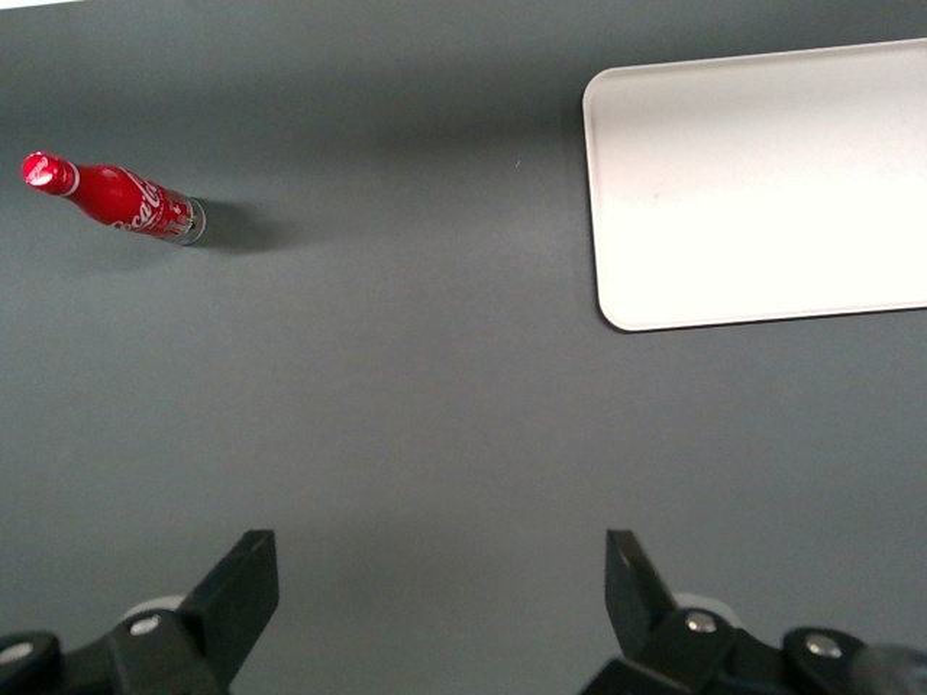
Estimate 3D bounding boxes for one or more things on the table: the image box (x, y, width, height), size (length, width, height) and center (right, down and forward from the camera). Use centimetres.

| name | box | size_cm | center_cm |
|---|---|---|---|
| red coca-cola bottle | [22, 152, 184, 93] | [5.2, 4.7, 17.2] | [-29.4, -12.7, 49.9] |

